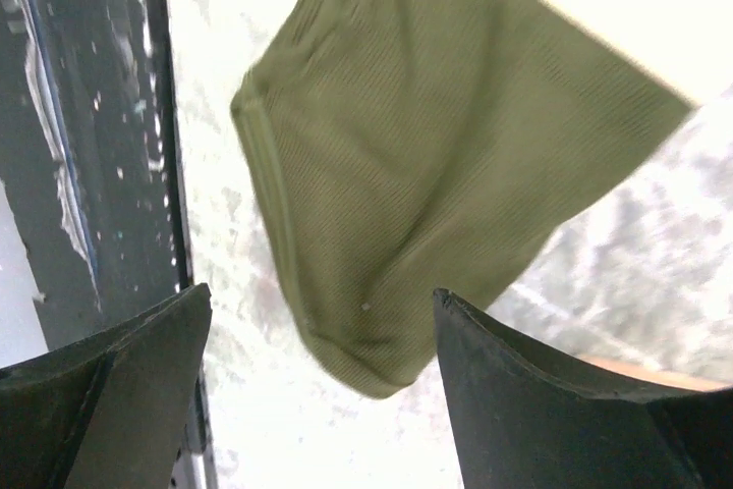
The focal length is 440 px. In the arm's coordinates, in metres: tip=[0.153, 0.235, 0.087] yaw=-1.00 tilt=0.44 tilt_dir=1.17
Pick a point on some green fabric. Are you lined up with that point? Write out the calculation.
Green fabric: pixel (442, 119)
Where the gripper would land: (367, 201)
Offset right in the image ~ 0.031 m
Offset up in the image ~ 0.042 m
Image right, in the arm's axes = (cos(yaw), sin(yaw)) = (cos(-1.00), sin(-1.00)) = (0.540, -0.841)
Image up, in the arm's axes = (-sin(yaw), cos(yaw)) = (0.841, 0.540)
Move = offset right * image right + offset up * image up = 0.031 * (0.540, -0.841) + 0.042 * (0.841, 0.540) = (0.052, -0.003) m
New position = tip + move = (0.153, 0.235) + (0.052, -0.003) = (0.205, 0.232) m
Length of the move = sqrt(0.052**2 + (-0.003)**2) = 0.052 m
Lined up (within 0.02 m)? 0.052 >= 0.02, so no
